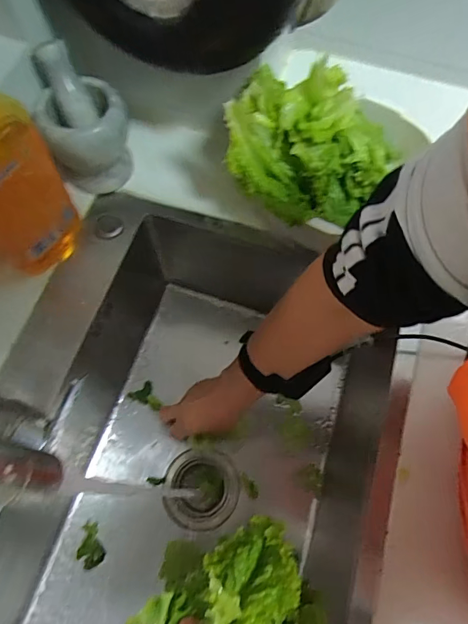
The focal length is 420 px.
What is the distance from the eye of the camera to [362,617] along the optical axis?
1.307 ft

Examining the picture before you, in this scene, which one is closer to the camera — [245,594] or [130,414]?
[245,594]

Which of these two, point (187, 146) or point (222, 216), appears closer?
point (222, 216)

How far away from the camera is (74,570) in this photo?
56.3 centimetres

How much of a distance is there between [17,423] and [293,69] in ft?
2.22

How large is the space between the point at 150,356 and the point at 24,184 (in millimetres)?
339

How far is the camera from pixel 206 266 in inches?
24.92

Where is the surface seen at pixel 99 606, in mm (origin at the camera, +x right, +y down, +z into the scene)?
(-176, 387, 553)

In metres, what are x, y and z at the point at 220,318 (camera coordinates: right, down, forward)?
(-0.023, 0.010, 0.711)

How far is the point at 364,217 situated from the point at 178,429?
0.41 m

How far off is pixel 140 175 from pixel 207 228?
137 mm

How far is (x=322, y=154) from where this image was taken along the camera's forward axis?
1.534ft

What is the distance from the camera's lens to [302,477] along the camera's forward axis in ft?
2.04

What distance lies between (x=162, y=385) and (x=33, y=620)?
337 millimetres

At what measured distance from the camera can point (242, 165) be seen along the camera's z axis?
18.33 inches

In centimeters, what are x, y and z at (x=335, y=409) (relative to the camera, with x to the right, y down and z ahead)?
(15.6, 15.1, 65.2)

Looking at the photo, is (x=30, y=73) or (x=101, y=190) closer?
(x=30, y=73)

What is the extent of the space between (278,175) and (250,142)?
0.05 meters

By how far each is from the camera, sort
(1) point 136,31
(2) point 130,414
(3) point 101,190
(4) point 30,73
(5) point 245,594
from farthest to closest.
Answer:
(2) point 130,414 > (3) point 101,190 > (4) point 30,73 > (1) point 136,31 > (5) point 245,594

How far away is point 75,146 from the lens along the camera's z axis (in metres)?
0.49

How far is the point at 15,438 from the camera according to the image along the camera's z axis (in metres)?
0.38

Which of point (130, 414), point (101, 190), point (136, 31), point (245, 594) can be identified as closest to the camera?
point (245, 594)

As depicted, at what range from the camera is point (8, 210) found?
428 millimetres
